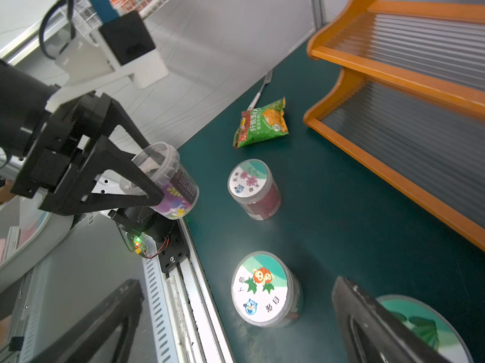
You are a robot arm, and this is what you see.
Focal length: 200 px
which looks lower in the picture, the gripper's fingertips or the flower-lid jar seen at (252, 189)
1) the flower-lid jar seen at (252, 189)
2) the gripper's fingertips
2) the gripper's fingertips
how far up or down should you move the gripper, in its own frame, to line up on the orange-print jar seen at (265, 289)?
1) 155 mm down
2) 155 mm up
1) 155 mm down
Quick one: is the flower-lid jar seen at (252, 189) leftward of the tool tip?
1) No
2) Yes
1) No
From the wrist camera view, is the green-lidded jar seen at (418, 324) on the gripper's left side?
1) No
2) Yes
1) No
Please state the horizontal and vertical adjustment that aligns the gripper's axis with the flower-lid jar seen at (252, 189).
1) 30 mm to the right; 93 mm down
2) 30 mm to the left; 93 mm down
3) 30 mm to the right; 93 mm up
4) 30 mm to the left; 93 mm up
1) 30 mm to the right; 93 mm down
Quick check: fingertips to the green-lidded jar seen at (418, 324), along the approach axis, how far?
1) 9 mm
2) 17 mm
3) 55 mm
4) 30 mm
3) 55 mm
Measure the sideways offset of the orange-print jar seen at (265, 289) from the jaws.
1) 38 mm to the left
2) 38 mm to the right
2) 38 mm to the right
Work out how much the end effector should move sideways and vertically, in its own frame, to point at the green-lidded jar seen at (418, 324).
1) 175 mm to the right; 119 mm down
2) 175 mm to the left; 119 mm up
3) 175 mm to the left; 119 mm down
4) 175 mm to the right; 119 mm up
1) 175 mm to the right; 119 mm down
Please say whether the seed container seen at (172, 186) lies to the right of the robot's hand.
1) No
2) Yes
1) No
